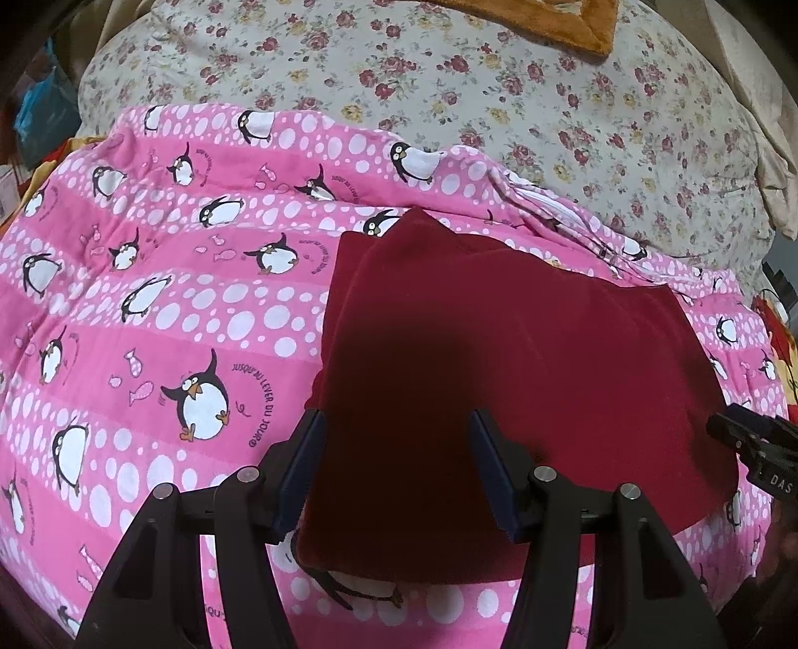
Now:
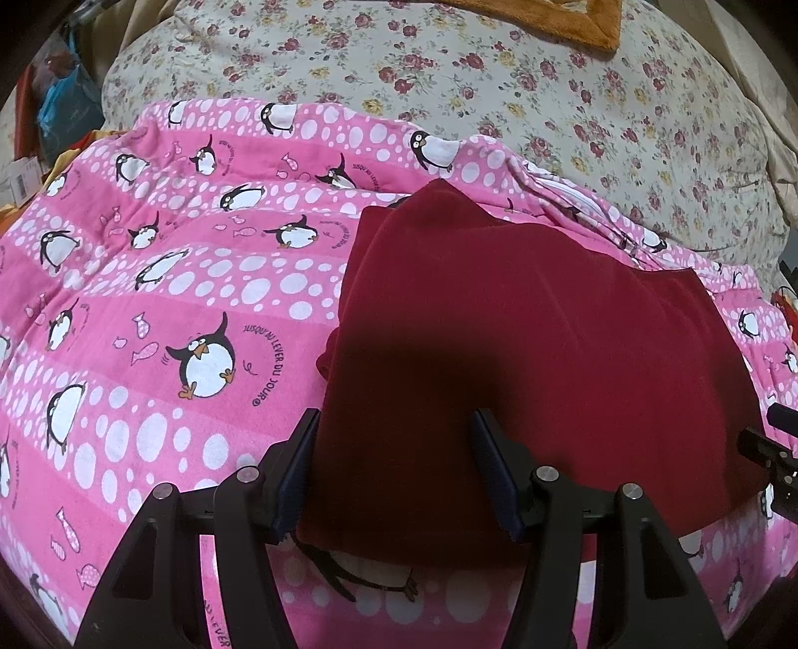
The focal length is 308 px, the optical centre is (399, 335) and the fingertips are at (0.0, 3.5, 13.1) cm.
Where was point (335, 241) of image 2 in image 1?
[315, 265]
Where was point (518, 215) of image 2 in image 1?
[497, 227]
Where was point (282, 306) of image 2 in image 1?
[267, 343]
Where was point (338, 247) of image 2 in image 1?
[318, 272]
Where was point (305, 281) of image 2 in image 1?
[287, 313]
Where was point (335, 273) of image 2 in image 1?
[317, 304]
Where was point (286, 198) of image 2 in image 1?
[265, 212]
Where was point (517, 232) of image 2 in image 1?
[491, 259]
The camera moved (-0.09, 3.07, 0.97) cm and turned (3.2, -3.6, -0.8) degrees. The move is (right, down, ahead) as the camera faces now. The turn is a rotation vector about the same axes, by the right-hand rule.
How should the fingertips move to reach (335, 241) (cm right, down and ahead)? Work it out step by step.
In image 1: (315, 265)
Lens distortion: small
With the camera's turn undone = (315, 265) rotated by (-3.2, 3.6, 0.8) degrees = (337, 283)
Parallax in y = 283 - 241 = 42 px
Pixels from centre = 283 - 335 = -52 px
Depth = (focal length · move down - pixels from centre · move ahead) / parallax = (308 · 3.07 - (-52) · 0.97) / 42 = (945.56 - (-50.44)) / 42 = 996 / 42 = 23.7 cm
Right of the camera ≈ -5.1 cm
Down from the camera ≈ -7.5 cm
Offset = (right, down, depth) - fingertips = (-5.1, -7.5, 23.7) - (0.0, 3.5, 13.1) = (-5.1, -11.0, 10.6) cm
Between the fingers? no
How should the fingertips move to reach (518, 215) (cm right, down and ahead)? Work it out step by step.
In image 1: (497, 227)
Lens distortion: too large to triangulate
Depth ≈ 29.6 cm
Right of the camera ≈ 12.9 cm
Down from the camera ≈ -12.8 cm
Offset = (right, down, depth) - fingertips = (12.9, -12.8, 29.6) - (0.0, 3.5, 13.1) = (12.9, -16.3, 16.5) cm
Between the fingers? no
